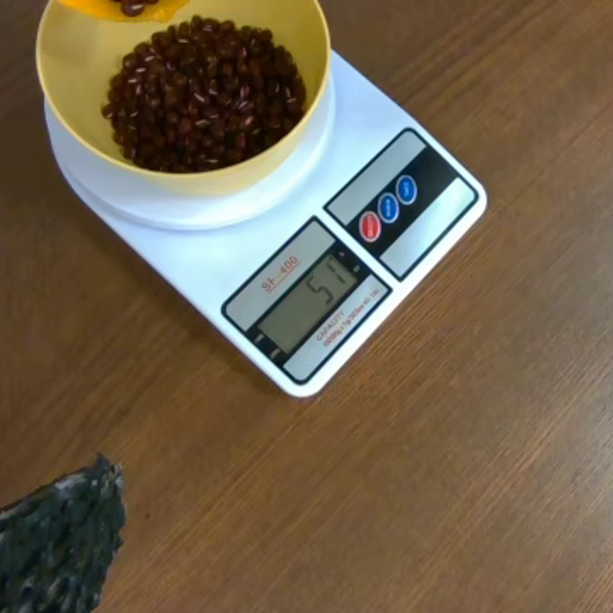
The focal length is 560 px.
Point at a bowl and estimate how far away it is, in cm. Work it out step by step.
Pixel: (82, 45)
Opposite edges: (46, 97), (320, 97)
Apparent size = 320 - 46 = 274 px
Actual size ≈ 11.3 cm
Depth = focal length * actual size / apparent size = 560 * 11.3 / 274 = 23.1 cm
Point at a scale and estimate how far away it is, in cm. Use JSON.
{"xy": [297, 256], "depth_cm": 27.9}
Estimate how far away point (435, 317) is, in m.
0.30
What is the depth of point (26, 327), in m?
0.28
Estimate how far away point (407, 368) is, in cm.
29.3
